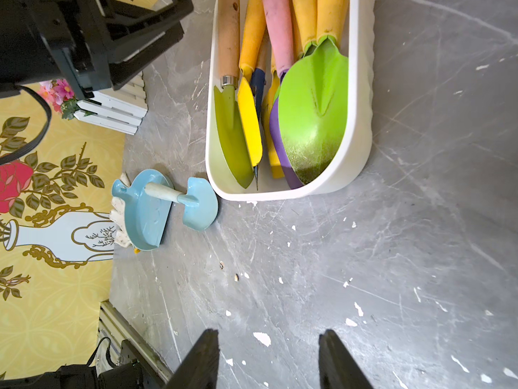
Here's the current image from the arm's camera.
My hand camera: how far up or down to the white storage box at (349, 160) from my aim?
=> 41 mm up.
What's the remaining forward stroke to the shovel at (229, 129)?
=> 199 mm.
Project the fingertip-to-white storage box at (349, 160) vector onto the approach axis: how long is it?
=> 97 mm.
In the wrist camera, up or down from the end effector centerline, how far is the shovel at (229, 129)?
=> 42 mm up.
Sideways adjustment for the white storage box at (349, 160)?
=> 57 mm to the right.
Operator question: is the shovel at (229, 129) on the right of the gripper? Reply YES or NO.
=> NO.
